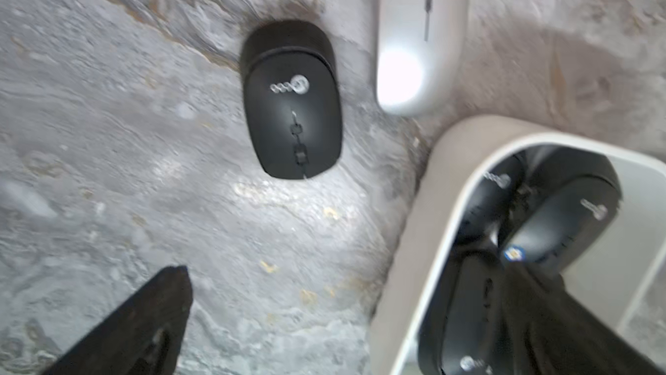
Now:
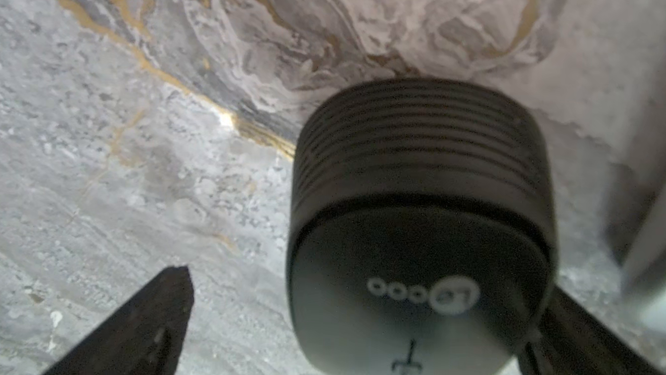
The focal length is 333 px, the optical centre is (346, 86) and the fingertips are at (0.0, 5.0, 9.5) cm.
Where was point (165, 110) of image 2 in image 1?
[174, 56]
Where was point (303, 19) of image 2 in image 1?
[233, 7]
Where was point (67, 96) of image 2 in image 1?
[124, 56]
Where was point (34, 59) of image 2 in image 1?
[109, 40]
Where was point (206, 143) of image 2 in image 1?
[194, 69]
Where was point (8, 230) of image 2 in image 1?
[77, 146]
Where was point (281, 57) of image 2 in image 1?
[226, 24]
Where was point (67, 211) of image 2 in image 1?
[117, 124]
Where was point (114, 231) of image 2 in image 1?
[143, 131]
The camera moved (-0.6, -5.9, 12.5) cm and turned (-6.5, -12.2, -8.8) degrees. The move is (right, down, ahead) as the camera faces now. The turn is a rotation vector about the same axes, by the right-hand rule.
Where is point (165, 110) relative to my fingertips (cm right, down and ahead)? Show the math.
Same point in image 1: (174, 56)
Lens distortion: small
Corrected for the turn = (174, 56) rotated by (6.5, 12.2, 8.8) degrees = (262, 2)
Shift in y = 2 - 110 = -108 px
Pixels from centre = 2 - 86 = -84 px
Depth = (focal length * move down - pixels from centre * move ahead) / shift = (333 * (-5.9) - (-84) * 12.5) / (-108) = (-1964.7 - (-1050)) / (-108) = -914.7 / (-108) = 8.5 cm
Right of the camera = (x - centre x) * depth / focal length = (165 - 346) * 8.5 / 333 = -4.6 cm
Down from the camera = (y - centre y) * depth / focal length = (110 - 86) * 8.5 / 333 = 0.6 cm
From the fingertips = (right, down, depth) - fingertips = (-4.6, 0.6, 8.5) - (0.0, 5.0, 9.5) = (-4.6, -4.4, -1.0) cm
Between the fingers? no
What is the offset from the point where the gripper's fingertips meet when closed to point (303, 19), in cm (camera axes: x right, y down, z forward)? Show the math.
Same point in image 1: (233, 7)
Lens distortion: small, but non-square pixels can throw off triangulation
Estimated depth ≈ 7.5 cm
Right of the camera = (x - centre x) * depth / focal length = (303 - 346) * 7.5 / 333 = -1.0 cm
Down from the camera = (y - centre y) * depth / focal length = (19 - 86) * 7.5 / 333 = -1.5 cm
From the fingertips = (right, down, depth) - fingertips = (-1.0, -1.5, 7.5) - (0.0, 5.0, 9.5) = (-1.0, -6.5, -2.0) cm
Between the fingers? no
